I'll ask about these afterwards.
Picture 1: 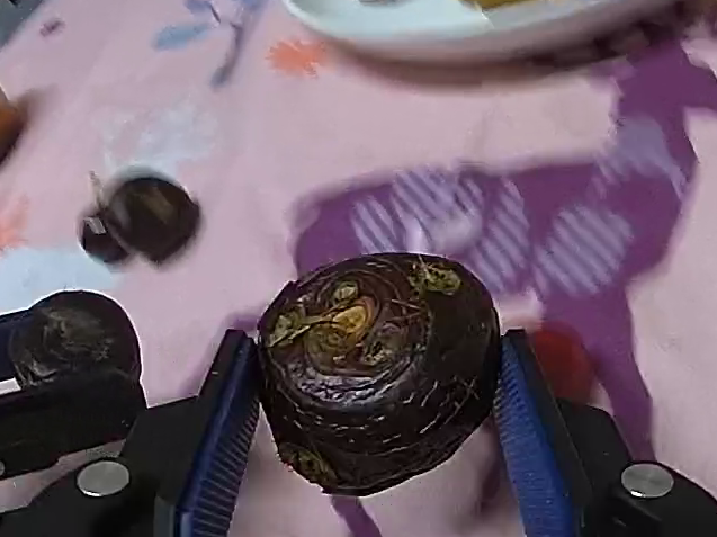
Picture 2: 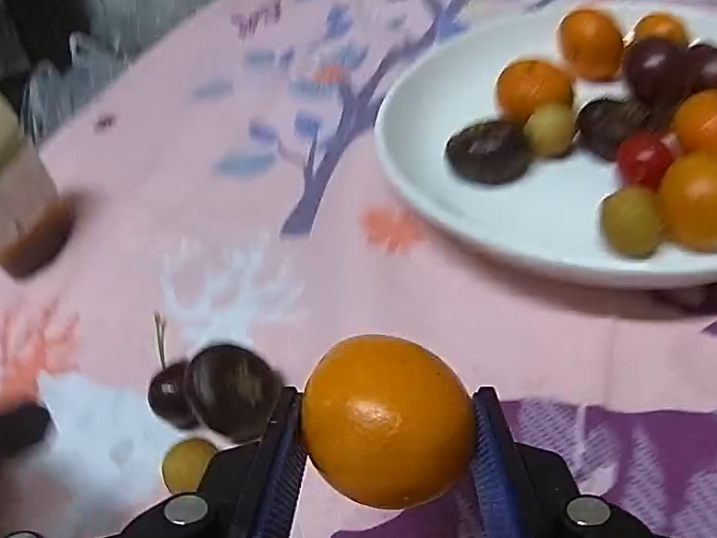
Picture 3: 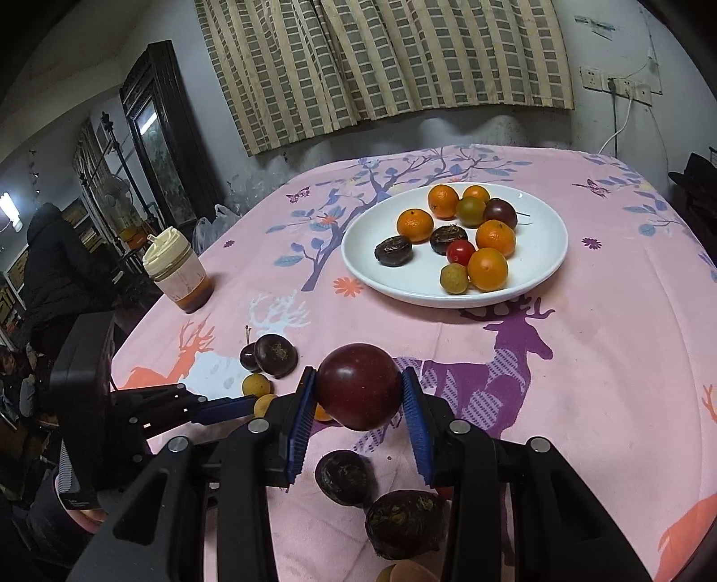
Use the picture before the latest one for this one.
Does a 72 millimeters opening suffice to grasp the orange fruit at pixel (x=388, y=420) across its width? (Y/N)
Y

